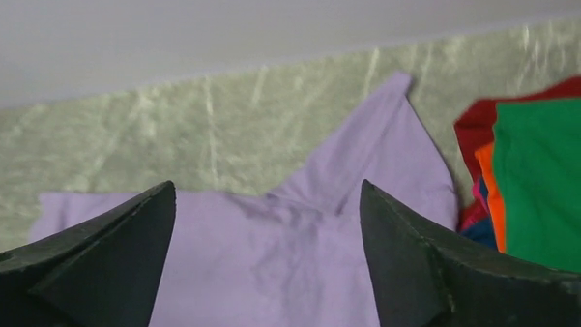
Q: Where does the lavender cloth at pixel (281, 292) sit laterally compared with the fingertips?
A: 0.8 cm right, more or less.
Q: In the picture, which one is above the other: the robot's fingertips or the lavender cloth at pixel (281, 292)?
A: In the picture, the robot's fingertips are above the lavender cloth at pixel (281, 292).
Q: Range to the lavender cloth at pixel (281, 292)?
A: The camera is 43.7 cm from the lavender cloth at pixel (281, 292).
